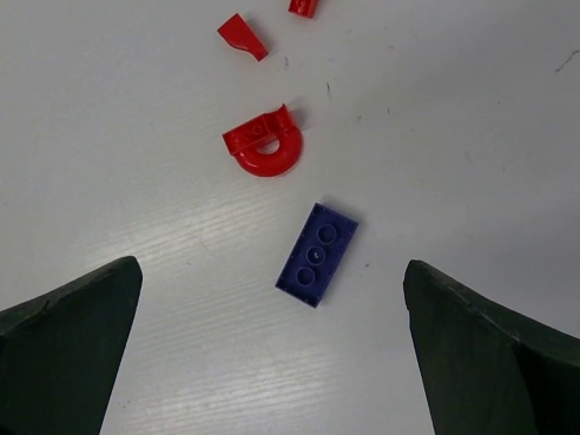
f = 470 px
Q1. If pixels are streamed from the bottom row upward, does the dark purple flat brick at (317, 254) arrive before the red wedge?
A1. yes

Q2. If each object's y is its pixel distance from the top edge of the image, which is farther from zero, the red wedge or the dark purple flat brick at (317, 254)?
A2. the dark purple flat brick

